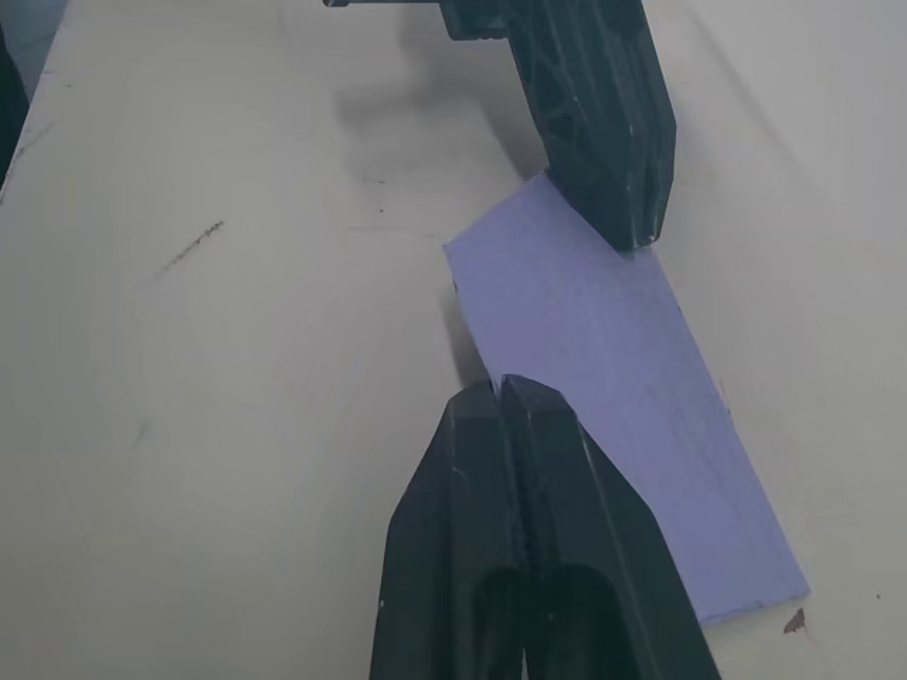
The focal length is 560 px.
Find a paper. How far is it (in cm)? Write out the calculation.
Position in the image: (571, 315)
Opposite edges: (516, 194), (715, 620)
Span in pixels = √((715 - 516)² + (620 - 194)²) = 470 px
True span ≈ 9.7 cm
Depth = focal length · true span / span in pixels = 560 · 9.7 / 470 = 11.6 cm
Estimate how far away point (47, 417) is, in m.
0.097
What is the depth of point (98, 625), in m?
0.084
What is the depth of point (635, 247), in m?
0.125
